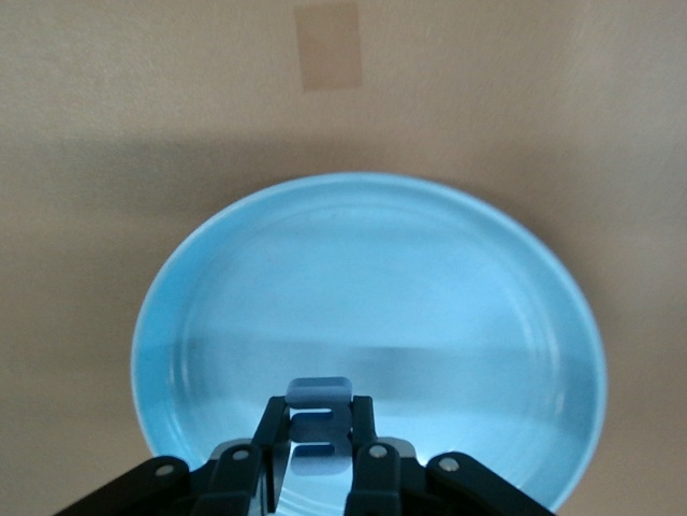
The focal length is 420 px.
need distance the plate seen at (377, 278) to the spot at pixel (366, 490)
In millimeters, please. 97
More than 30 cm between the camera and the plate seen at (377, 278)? No.
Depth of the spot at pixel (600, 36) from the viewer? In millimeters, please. 149
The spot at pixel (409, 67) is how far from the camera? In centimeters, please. 15.8
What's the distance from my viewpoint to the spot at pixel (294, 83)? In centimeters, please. 16.3
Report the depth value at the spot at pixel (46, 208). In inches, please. 7.3
